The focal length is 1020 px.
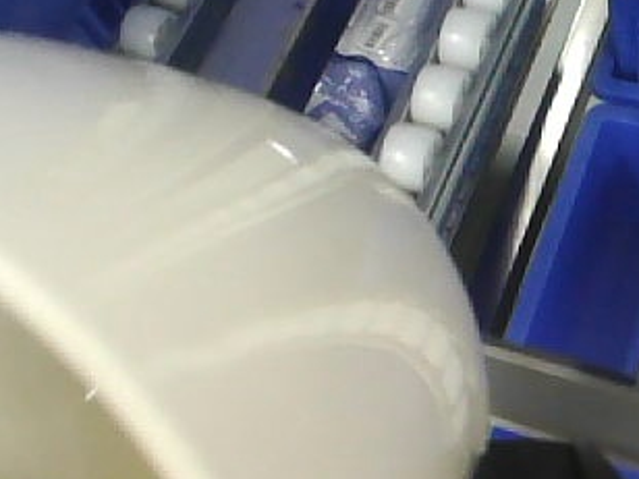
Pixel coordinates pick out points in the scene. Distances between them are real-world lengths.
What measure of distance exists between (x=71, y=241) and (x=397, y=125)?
1.355ft

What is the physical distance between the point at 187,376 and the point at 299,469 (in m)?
0.012

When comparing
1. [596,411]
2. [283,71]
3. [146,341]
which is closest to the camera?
[146,341]

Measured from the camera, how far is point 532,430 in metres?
0.406

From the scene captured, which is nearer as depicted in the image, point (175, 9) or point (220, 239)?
point (220, 239)

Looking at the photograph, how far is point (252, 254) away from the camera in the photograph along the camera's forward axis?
8.8 centimetres

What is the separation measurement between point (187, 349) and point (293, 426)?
0.011 m

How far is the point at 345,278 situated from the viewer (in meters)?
0.097

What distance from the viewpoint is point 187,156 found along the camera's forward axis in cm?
9.7

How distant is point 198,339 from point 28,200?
0.051 ft

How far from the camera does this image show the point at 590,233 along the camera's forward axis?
903 millimetres

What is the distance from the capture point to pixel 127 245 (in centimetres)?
7.8

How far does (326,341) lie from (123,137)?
26mm

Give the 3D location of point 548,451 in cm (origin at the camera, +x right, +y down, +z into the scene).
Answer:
(2.4, 2.3, 10.8)

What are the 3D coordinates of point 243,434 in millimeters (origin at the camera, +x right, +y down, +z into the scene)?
(-5, 14, 73)

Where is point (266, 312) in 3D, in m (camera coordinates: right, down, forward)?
(-0.004, 0.006, 0.084)

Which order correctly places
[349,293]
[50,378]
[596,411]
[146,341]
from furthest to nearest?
[596,411] → [50,378] → [349,293] → [146,341]

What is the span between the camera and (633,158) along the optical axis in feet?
2.916

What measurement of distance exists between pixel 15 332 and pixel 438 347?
3.24 inches

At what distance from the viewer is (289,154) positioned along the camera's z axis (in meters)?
0.110

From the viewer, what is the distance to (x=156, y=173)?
91mm

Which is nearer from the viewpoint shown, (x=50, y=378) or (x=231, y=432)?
(x=231, y=432)
